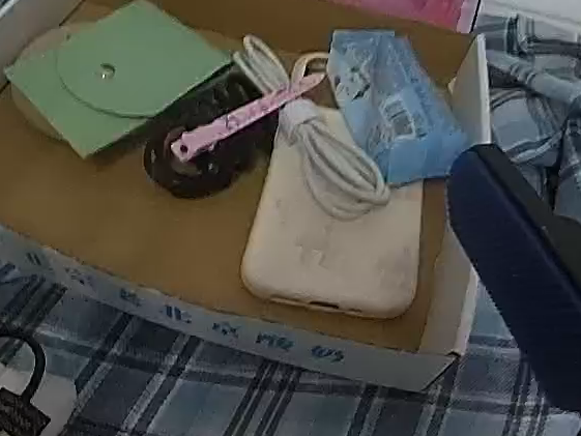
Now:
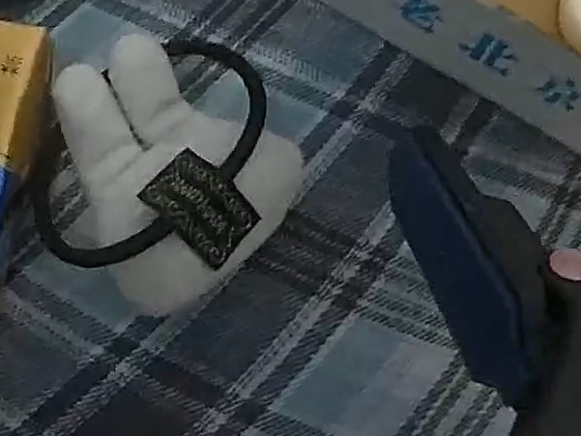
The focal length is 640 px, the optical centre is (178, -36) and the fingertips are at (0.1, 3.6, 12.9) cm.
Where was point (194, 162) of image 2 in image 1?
[7, 393]
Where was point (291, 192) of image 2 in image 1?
[71, 405]
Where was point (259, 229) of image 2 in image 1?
[52, 425]
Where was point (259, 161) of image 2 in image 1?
[44, 390]
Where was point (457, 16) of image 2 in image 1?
[148, 299]
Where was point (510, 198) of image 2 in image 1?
[215, 392]
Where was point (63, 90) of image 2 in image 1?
out of view
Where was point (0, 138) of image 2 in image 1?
out of view
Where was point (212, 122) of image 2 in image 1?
[16, 372]
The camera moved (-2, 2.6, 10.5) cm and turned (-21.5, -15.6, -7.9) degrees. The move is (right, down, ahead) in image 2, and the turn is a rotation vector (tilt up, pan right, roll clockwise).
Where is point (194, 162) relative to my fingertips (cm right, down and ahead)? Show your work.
Same point in image 1: (7, 393)
Lens distortion: too large to triangulate
Estimated depth ≈ 11.3 cm
Right of the camera = (x − centre x) × depth / focal length = (194 − 178) × 11.3 / 640 = 0.3 cm
Down from the camera = (y − centre y) × depth / focal length = (162 − (-36)) × 11.3 / 640 = 3.5 cm
From the fingertips = (right, down, depth) − fingertips = (0.3, 3.5, 11.3) − (0.1, 3.6, 12.9) = (0.2, -0.1, -1.6) cm
Between the fingers? yes
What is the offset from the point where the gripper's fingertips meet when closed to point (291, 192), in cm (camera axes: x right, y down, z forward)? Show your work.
Same point in image 1: (71, 405)
Lens distortion: too large to triangulate
Estimated depth ≈ 12.1 cm
Right of the camera ≈ 2.3 cm
Down from the camera ≈ 4.6 cm
From the fingertips = (right, down, depth) − fingertips = (2.3, 4.6, 12.1) − (0.1, 3.6, 12.9) = (2.2, 1.0, -0.8) cm
Between the fingers? maybe
